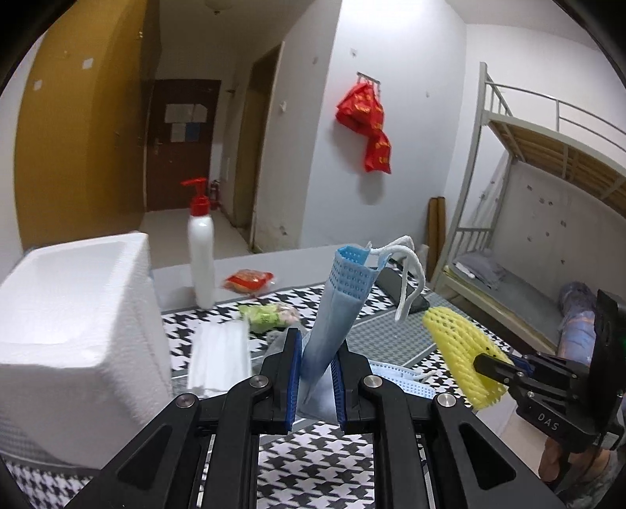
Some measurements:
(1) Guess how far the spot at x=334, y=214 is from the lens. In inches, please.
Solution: 62.5 in
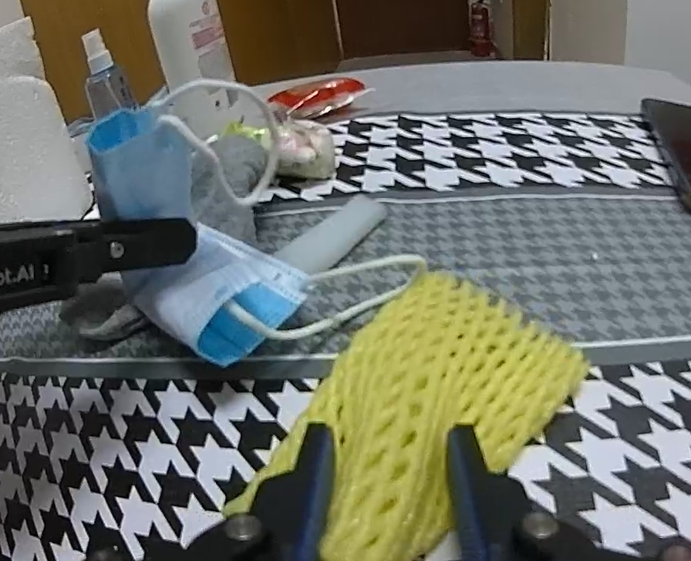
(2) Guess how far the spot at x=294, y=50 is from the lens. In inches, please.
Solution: 94.6 in
